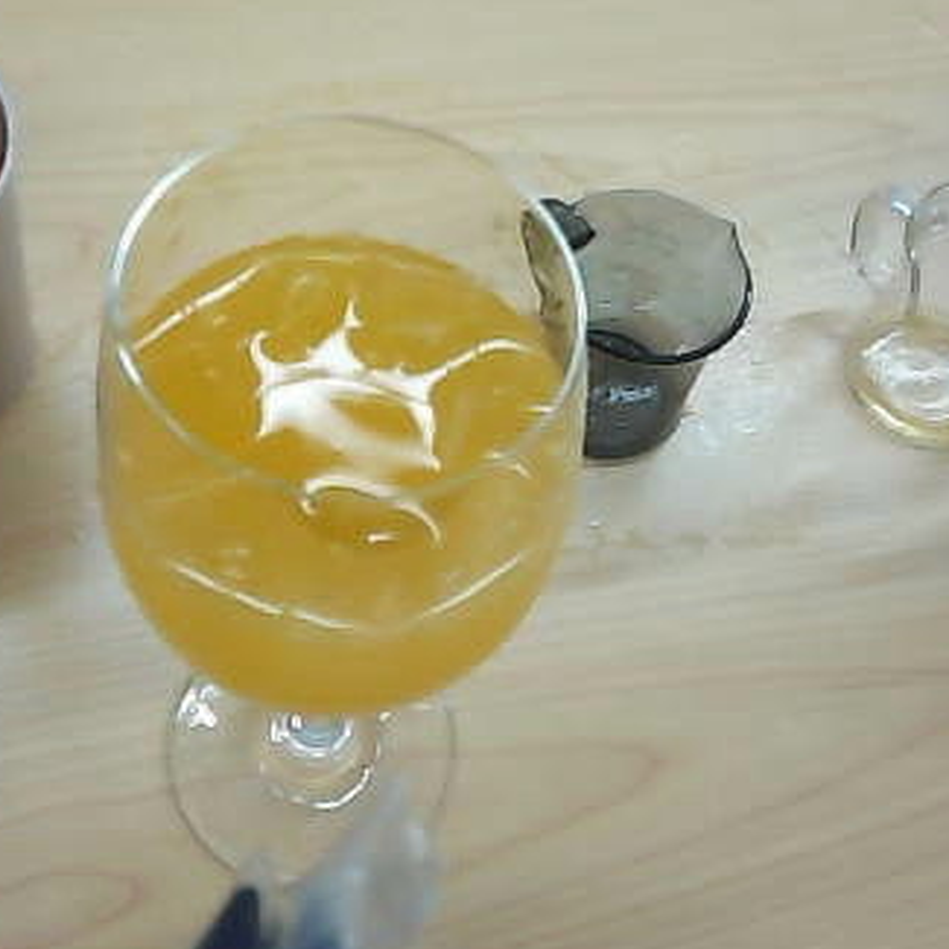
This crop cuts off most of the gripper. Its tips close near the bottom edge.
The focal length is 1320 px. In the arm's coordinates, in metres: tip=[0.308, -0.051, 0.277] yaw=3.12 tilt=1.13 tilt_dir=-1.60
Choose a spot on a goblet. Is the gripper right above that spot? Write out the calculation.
Goblet: at (346, 451)
Going straight down, the gripper lands: below the picture
Offset right in the picture ≈ 0.001 m
Offset up in the picture ≈ 0.084 m
Picture right, in the arm's axes = (cos(yaw), sin(yaw)) = (cos(3.12), sin(3.12)) = (-1.000, 0.022)
Picture up, in the arm's axes = (-sin(yaw), cos(yaw)) = (-0.022, -1.000)
Move = offset right × picture right + offset up × picture up = 0.001 × (-1.000, 0.022) + 0.084 × (-0.022, -1.000) = (-0.003, -0.084) m
Target = tip + move = (0.308, -0.051) + (-0.003, -0.084) = (0.305, -0.135) m
Length of the move = √((-0.003)² + (-0.084)²) = 0.084 m
Lined up (within 0.02 m)? 0.084 ≥ 0.02, so no
